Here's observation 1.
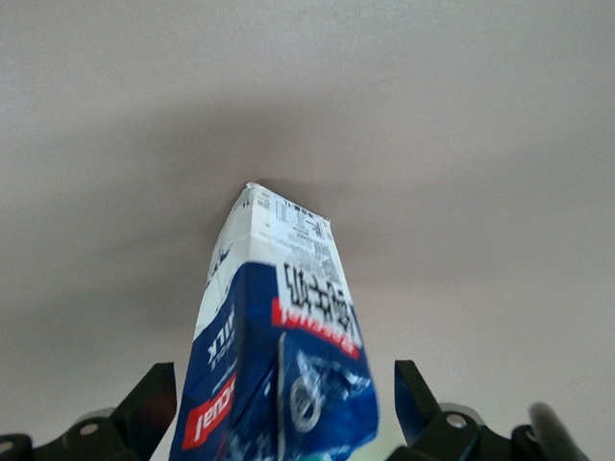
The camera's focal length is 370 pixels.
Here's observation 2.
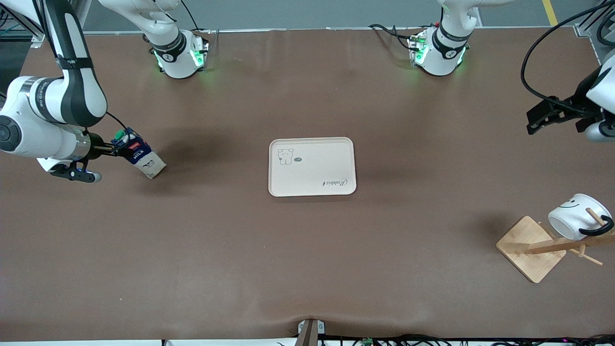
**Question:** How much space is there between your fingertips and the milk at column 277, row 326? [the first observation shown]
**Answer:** About 1.3 inches from the milk at column 277, row 326.

